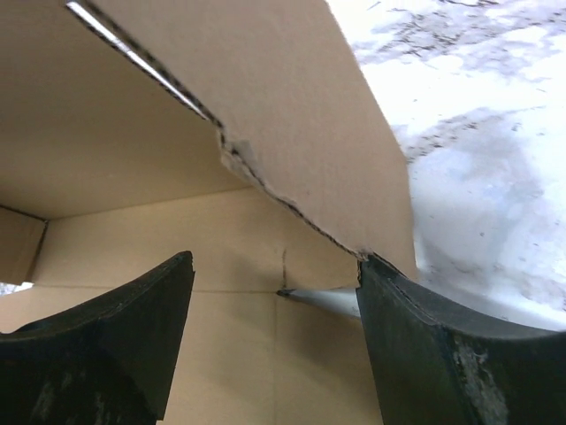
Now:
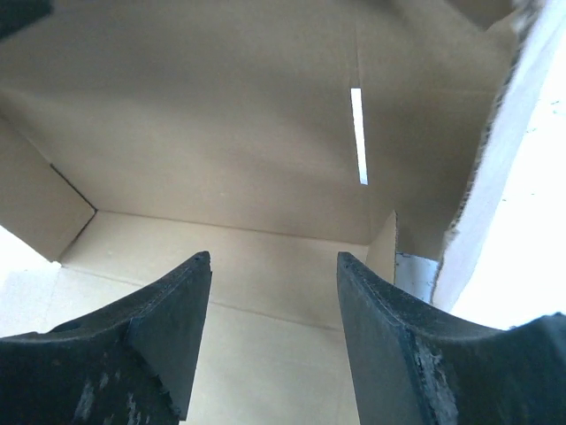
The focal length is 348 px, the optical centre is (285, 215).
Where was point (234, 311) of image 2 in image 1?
hidden
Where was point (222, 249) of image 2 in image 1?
hidden
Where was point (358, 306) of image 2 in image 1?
on the gripper
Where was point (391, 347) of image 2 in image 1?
on the gripper
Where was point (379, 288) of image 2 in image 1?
on the gripper
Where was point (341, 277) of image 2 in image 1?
on the gripper
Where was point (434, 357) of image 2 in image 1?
on the gripper
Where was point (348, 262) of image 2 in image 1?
on the gripper
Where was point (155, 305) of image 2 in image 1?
on the gripper
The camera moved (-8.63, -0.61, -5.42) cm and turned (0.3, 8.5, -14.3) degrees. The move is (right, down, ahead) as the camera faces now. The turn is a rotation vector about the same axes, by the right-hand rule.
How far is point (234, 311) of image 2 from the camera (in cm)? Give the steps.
Same point in image 1: hidden, so can't triangulate
Depth by eye ≈ 25.3 cm
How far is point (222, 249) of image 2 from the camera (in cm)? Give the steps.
Same point in image 1: hidden, so can't triangulate
Depth by eye ≈ 27.2 cm
